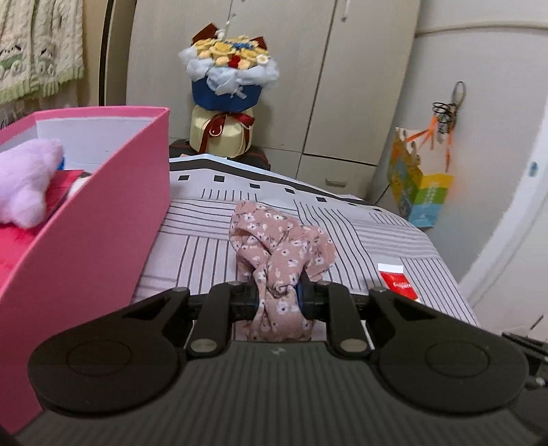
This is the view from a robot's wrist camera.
(1) Say which is nearer to the lens: the pink floral cloth located at (281, 244) or the flower bouquet located at (229, 86). Tell me briefly.
Solution: The pink floral cloth is closer.
(2) Has the pink box located at (103, 213) got more than 6 cm of space between it and the camera?
Solution: yes
(3) In three-dimensional space, how far apart are the spot at pixel (178, 146) and the spot at pixel (411, 139) (centimeters)? Tell me briefly.
Solution: Approximately 72.5 cm.
(4) Compute the norm of the vector from the pink box located at (103, 213) to the flower bouquet located at (229, 86). (Unit: centimeters) Tell me briefly.
Solution: It's about 54.4 cm.
(5) What's the range from the camera to the striped bedsheet located at (384, 240) (centimeters)? Tell me briefly.
Solution: The camera is 32.3 cm from the striped bedsheet located at (384, 240).
(6) The striped bedsheet located at (384, 240) to the pink floral cloth located at (281, 244), how far (centimeters)? Tell me briefly.
Solution: ~23.6 cm
(7) Which is nearest the camera out of the spot at pixel (411, 139) and the spot at pixel (363, 135)? Tell me briefly.
Solution: I'd say the spot at pixel (411, 139).
